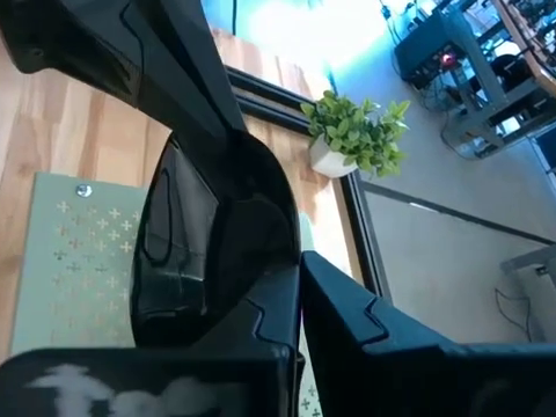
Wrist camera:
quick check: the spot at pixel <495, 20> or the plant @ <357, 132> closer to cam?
the plant @ <357, 132>
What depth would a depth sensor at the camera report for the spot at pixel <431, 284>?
2.23 metres
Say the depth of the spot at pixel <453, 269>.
2.44 metres
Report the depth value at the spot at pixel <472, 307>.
2.36 metres
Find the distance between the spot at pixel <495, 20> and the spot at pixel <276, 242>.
4.43 metres
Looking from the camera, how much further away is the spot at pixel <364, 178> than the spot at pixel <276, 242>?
2.21 metres
